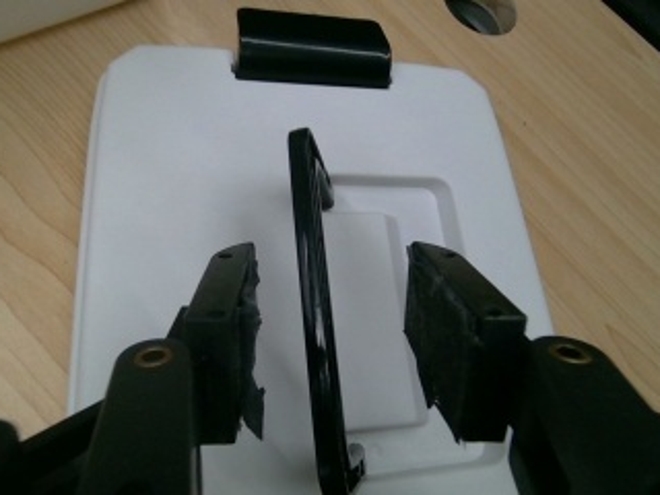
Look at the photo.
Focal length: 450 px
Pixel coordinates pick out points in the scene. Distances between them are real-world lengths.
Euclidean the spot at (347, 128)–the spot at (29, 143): 133 mm.
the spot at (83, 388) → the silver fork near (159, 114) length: No silver fork in this image.
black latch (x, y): (312, 48)
